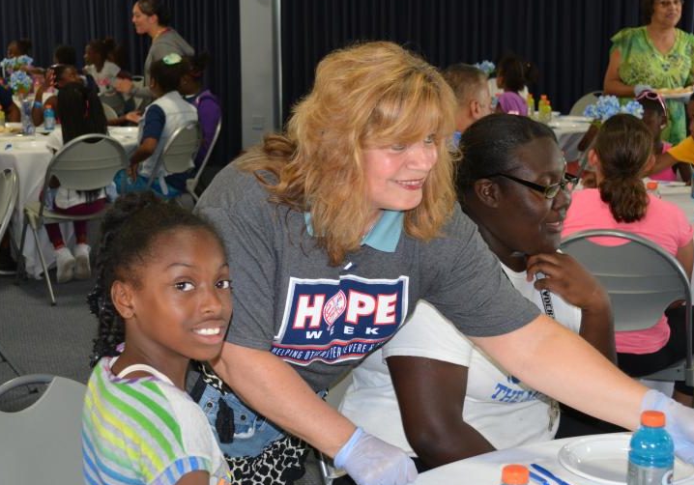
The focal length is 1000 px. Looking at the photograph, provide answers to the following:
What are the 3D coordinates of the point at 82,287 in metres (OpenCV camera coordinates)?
(-1.47, 0.25, 5.51)

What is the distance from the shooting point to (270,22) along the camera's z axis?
32.3ft

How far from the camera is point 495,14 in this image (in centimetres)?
900

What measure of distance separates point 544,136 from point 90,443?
111cm

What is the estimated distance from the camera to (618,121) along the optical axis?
312 centimetres

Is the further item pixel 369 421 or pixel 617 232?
pixel 617 232

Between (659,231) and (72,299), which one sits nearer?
(659,231)

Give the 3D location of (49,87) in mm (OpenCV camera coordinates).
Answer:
(-2323, -1212, 7691)

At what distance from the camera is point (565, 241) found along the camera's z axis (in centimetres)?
279

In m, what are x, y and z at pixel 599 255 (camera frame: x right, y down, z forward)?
(0.73, 0.04, 2.89)

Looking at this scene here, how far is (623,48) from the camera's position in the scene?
6154 millimetres

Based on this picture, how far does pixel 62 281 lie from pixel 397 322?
4228 mm

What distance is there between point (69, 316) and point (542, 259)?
3.42 meters

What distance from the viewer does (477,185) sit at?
6.70 feet

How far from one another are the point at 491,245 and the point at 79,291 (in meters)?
3.80

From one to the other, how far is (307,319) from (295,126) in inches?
12.8

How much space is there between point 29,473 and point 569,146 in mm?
5599

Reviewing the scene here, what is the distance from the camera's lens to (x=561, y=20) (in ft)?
28.9

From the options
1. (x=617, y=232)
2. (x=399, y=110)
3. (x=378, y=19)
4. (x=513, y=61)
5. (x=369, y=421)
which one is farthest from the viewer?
(x=378, y=19)

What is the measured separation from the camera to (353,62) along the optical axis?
5.19ft

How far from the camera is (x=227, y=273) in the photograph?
153cm

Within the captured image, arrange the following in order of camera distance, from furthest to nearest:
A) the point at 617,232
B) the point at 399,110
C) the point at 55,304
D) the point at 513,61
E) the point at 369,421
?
the point at 513,61 → the point at 55,304 → the point at 617,232 → the point at 369,421 → the point at 399,110

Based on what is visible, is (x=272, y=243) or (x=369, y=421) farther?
(x=369, y=421)
